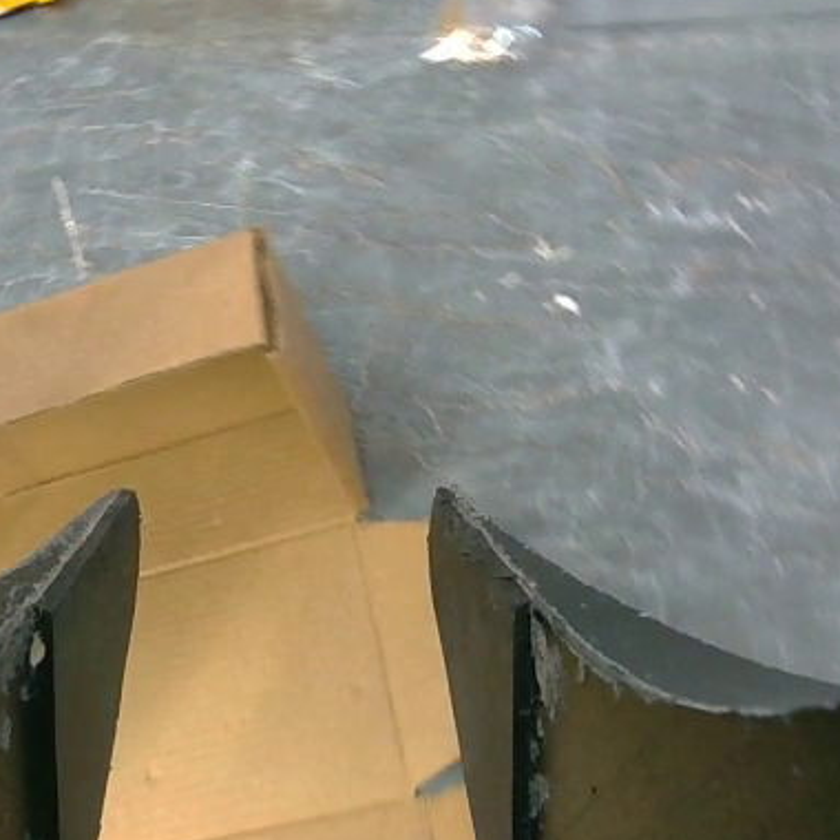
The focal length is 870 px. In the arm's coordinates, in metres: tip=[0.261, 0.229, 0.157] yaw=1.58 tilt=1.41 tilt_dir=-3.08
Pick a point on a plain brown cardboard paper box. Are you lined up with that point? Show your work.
Plain brown cardboard paper box: pixel (286, 701)
Spot straight below the gripper: (416, 686)
Error right in the picture ≈ -0.043 m
Error up in the picture ≈ -0.003 m
Picture right, in the arm's axes = (cos(yaw), sin(yaw)) = (cos(1.58), sin(1.58)) = (-0.009, 1.000)
Picture up, in the arm's axes = (-sin(yaw), cos(yaw)) = (-1.000, -0.009)
Move = error right × picture right + error up × picture up = -0.043 × (-0.009, 1.000) + (-0.003) × (-1.000, -0.009) = (0.003, -0.043) m
Goal = tip + move = (0.261, 0.229) + (0.003, -0.043) = (0.264, 0.186) m
Distance to move = √(0.003² + (-0.043)²) = 0.043 m
Lined up (within 0.02 m)? 0.043 ≥ 0.02, so no
